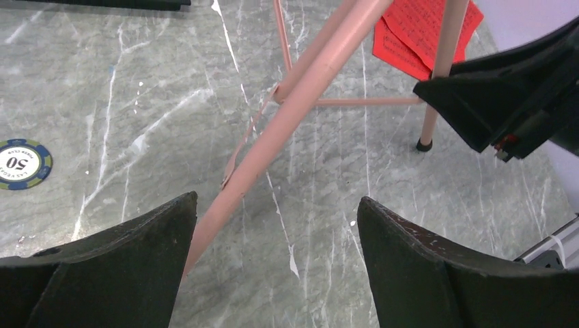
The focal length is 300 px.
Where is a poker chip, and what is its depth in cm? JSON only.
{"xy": [21, 163], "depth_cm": 22.0}
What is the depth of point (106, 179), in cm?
24.4
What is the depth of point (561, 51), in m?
0.170
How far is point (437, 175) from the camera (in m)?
0.422
